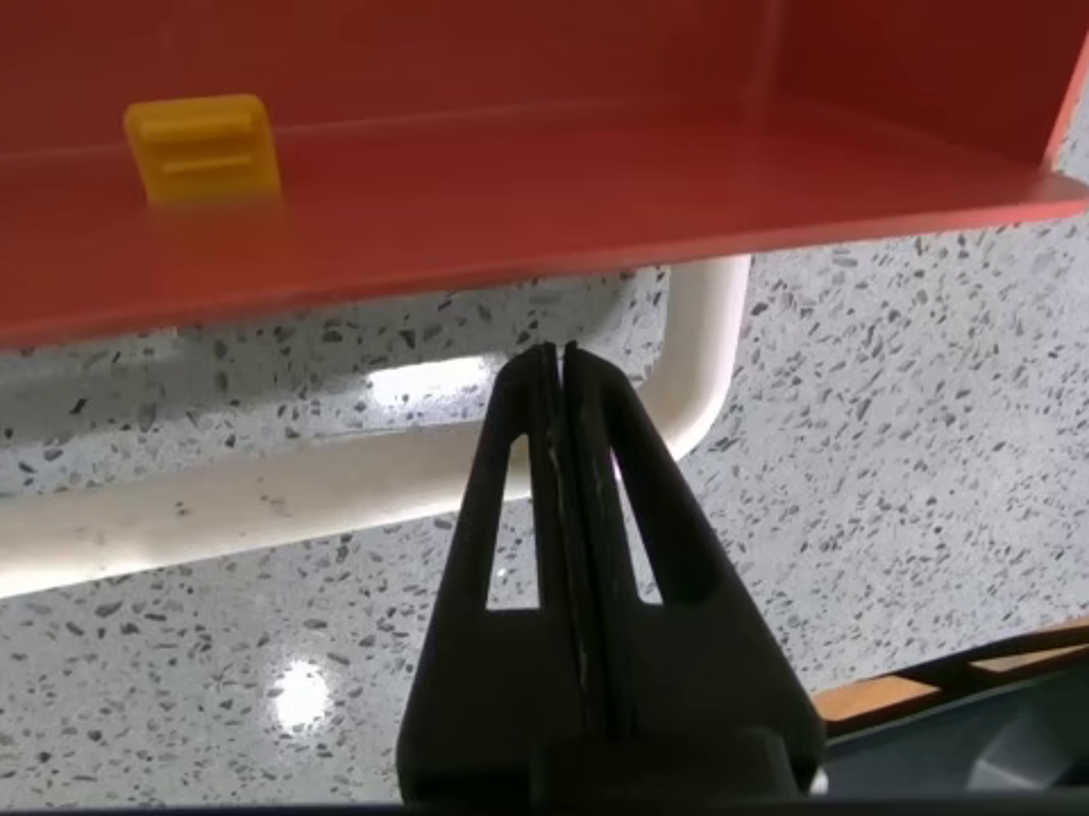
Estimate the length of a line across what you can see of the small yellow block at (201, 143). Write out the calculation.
Physical span: about 1.3 cm
Endpoints: (197, 99), (208, 207)
Span in pixels = sqrt((208 - 197)^2 + (207 - 99)^2) = 109 px
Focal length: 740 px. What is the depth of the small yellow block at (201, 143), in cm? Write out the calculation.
Distance from the camera = focal length * physical span / span in pixels = 740 * 1.3 / 109 = 8.8 cm
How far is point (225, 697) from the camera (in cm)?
17.3
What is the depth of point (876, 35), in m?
0.105
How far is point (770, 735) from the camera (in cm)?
6.4
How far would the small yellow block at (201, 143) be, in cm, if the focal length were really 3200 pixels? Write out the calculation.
Distance from the camera = focal length * physical span / span in pixels = 3200 * 1.3 / 109 = 38.2 cm
